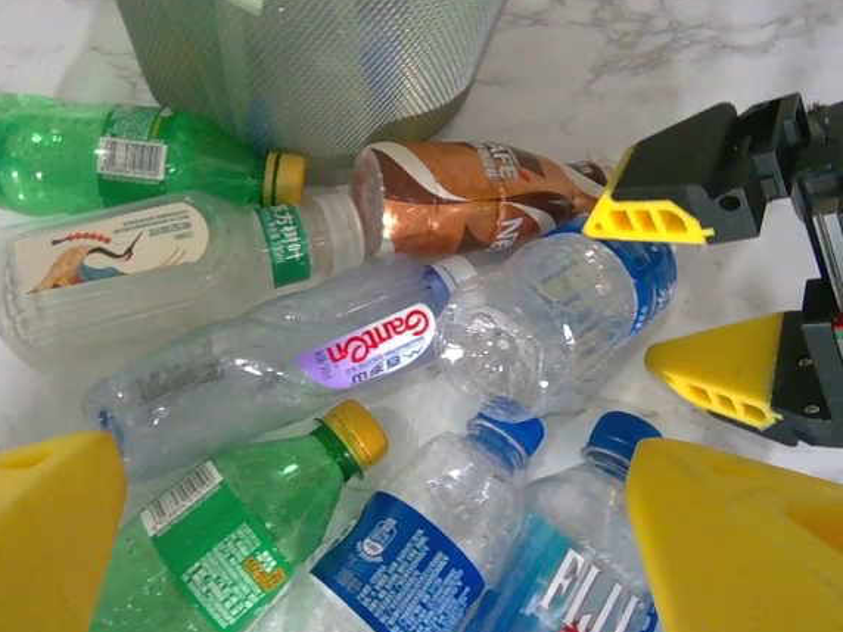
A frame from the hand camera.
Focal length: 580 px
Q1. Tap the green bottle at pixel (x=55, y=156) on its left side, camera view. Does the green bottle at pixel (x=55, y=156) end up closer or farther, relative to the yellow cap at pixel (x=350, y=420)?
Options: closer | farther
A1. closer

Q2. Which way should the wrist shift in the image, left or right, to go from hovering above the green bottle at pixel (x=55, y=156) to hovering above the yellow cap at pixel (x=350, y=420)?
Options: right | left
A2. right

